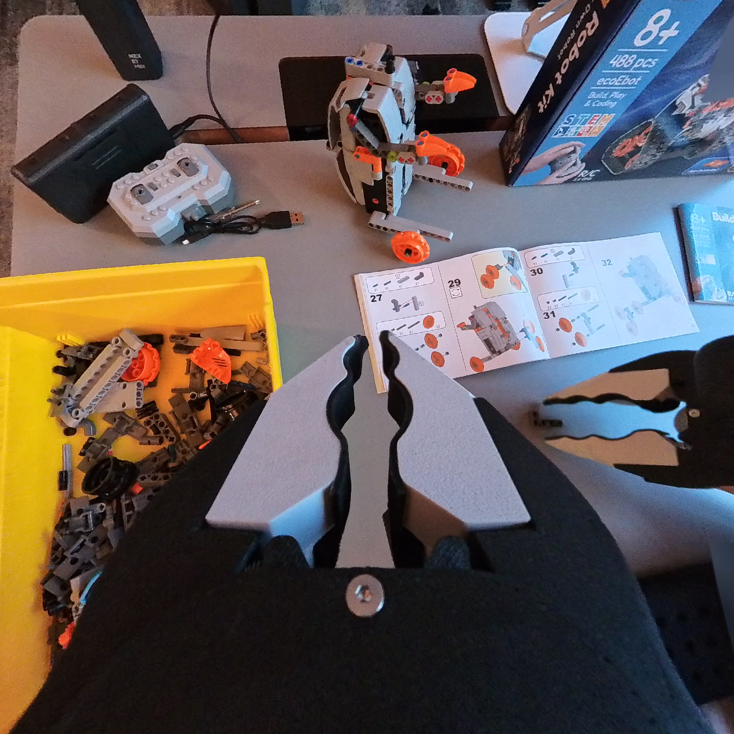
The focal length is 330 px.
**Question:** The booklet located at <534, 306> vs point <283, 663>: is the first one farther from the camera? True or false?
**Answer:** True.

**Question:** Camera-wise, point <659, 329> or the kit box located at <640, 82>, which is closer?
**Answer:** The kit box located at <640, 82>.

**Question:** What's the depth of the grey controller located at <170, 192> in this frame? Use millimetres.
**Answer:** Around 303 millimetres.

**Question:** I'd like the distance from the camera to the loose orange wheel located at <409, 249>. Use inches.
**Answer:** Around 13.0 inches.

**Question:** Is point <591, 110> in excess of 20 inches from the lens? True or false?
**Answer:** False.

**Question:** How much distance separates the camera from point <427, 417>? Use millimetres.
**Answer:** Around 89 millimetres.

